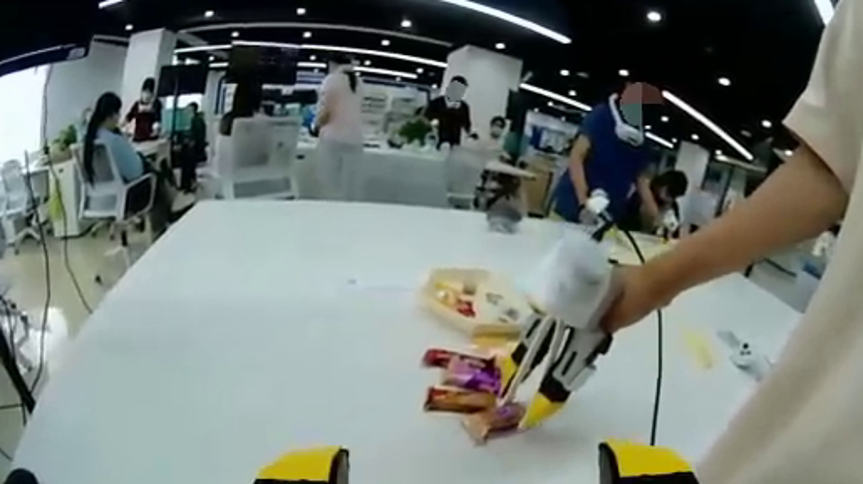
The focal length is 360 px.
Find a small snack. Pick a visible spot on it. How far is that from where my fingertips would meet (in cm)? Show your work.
Where the fingertips would meet: pixel (459, 419), depth ≈ 12.4 cm
Small snack: pixel (454, 401), depth ≈ 39.2 cm
Ahead = object depth − fingertip depth = 39.2 − 12.4 = 26.8 cm
Right of the fingertips ≈ -1.1 cm
Down from the fingertips ≈ 8.6 cm
Distance = √(ahead² + right² + down²) = √(26.8² + (-1.1)² + 8.6²) = 28.2 cm
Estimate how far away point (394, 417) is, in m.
0.365
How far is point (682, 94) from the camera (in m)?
4.225
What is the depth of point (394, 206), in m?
1.182
